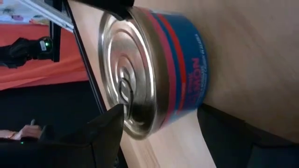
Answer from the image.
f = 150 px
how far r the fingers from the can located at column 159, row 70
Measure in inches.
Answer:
1.6
